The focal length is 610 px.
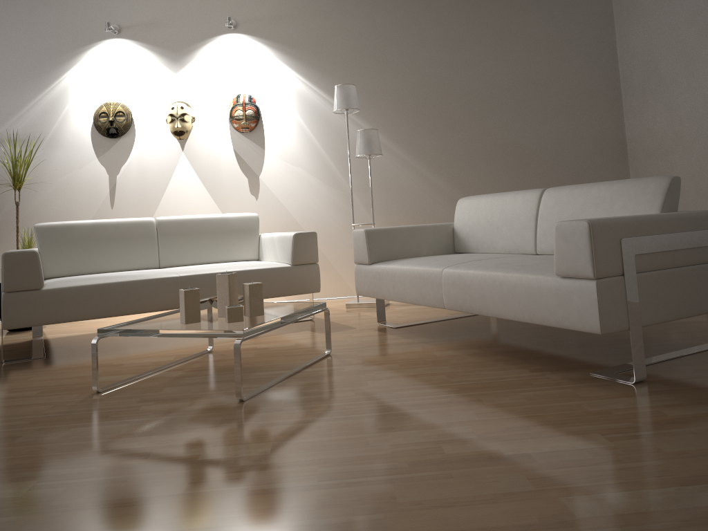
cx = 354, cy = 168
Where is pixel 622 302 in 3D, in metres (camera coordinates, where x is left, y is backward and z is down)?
(-0.94, -2.11, 0.47)

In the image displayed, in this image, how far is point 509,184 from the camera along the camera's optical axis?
518cm

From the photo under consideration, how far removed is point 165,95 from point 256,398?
3452 millimetres

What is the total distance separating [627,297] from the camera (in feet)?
6.95

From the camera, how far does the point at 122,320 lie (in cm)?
450

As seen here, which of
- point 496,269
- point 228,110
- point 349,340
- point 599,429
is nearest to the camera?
point 599,429

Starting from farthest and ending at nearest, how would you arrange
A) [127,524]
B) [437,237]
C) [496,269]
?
[437,237]
[496,269]
[127,524]

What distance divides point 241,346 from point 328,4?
124 inches

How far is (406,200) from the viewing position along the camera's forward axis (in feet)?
16.8

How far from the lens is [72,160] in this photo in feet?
16.4

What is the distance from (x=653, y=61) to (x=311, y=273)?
3.18 meters

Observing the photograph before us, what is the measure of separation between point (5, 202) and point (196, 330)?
3491mm

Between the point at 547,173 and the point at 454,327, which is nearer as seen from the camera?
the point at 454,327

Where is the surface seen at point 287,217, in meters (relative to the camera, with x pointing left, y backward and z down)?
(0.55, -5.06, 0.41)

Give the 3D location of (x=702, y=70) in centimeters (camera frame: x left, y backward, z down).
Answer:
(-241, -419, -68)

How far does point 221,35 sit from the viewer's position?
5.17m

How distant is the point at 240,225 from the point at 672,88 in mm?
3368

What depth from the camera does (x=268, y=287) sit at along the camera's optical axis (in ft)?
12.2

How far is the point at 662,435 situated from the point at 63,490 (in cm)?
156

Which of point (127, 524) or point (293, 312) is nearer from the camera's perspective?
point (127, 524)

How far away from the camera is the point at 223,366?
9.12ft

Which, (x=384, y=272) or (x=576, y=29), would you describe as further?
(x=576, y=29)

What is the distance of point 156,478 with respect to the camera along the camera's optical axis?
155cm
